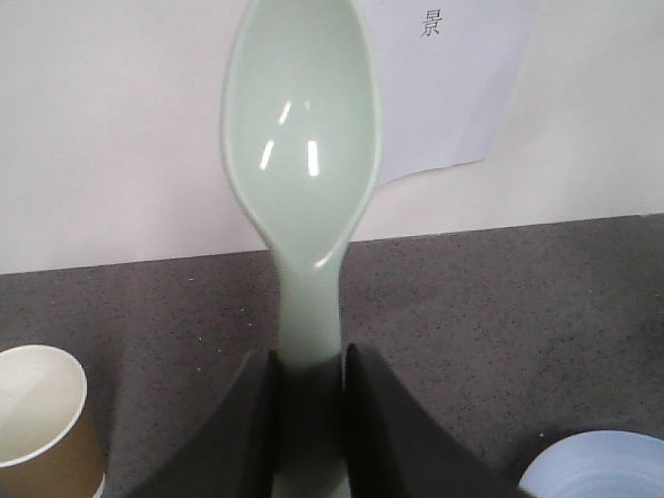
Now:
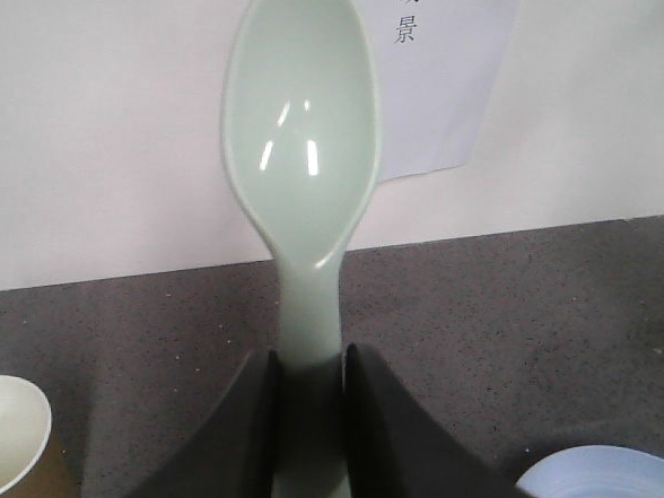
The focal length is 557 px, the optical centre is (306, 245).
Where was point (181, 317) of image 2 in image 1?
[203, 301]
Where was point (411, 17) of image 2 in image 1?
[437, 11]
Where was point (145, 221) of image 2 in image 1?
[170, 207]
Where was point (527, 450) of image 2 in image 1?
[541, 434]
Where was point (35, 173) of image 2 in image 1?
[68, 157]
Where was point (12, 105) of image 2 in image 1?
[49, 90]
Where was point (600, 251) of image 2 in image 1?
[615, 245]
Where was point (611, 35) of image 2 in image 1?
[631, 31]
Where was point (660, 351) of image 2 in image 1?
out of view
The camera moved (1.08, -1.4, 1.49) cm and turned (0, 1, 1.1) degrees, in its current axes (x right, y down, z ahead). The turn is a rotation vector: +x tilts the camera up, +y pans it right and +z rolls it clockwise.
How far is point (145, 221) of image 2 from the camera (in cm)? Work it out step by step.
In image 1: (170, 207)
Lens distortion: small
Without the rotation = (170, 207) rotated by (0, -1, -1.1) degrees = (159, 210)
Parallax in x = 159 - 145 = 14 px
Pixels from centre = 159 - 306 = -147 px
Depth = (focal length · move right - pixels from centre · move ahead) / parallax = (557 · 1.08 - (-147) · 1.49) / 14 = (601.56 - (-219.03)) / 14 = 820.59 / 14 = 58.6 cm
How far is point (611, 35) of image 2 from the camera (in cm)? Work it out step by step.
In image 1: (631, 31)
Lens distortion: small
Without the rotation = (631, 31) rotated by (0, -1, -1.1) degrees = (614, 27)
Parallax in y = 27 - 35 = -8 px, too small to triangulate
Depth by eye ≈ 53.0 cm
